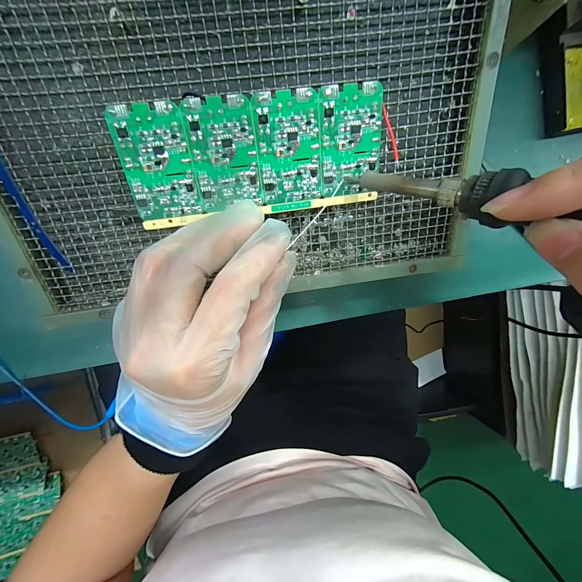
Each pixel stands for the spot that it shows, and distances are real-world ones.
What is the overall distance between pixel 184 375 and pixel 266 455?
225 millimetres

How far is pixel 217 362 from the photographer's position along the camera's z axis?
0.12 metres

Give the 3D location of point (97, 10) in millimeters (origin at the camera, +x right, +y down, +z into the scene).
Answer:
(-91, -131, 128)

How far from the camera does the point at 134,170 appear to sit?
14.1cm

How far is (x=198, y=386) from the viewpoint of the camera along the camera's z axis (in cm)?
12.6

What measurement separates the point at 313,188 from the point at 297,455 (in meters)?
0.28

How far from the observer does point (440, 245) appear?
0.662 ft

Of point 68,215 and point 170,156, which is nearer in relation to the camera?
point 170,156

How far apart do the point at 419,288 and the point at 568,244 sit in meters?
0.14

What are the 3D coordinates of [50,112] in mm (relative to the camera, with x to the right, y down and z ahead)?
(-124, -92, 141)

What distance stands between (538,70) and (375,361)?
0.36m

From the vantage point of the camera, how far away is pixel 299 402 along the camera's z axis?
415 mm

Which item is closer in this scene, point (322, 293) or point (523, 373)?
point (322, 293)

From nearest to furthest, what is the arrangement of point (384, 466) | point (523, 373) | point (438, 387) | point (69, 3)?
1. point (69, 3)
2. point (384, 466)
3. point (523, 373)
4. point (438, 387)

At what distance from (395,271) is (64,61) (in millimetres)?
222

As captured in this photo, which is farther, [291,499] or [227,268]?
[291,499]

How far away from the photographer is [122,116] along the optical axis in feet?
0.43

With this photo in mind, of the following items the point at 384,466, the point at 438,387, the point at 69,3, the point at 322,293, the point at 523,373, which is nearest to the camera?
the point at 69,3

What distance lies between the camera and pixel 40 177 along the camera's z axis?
15.2 centimetres

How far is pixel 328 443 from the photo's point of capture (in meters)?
0.40

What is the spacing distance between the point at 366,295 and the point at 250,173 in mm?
136

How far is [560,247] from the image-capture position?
9.8 cm

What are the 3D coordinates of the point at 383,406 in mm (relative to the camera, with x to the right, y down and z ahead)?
(136, 169, 401)
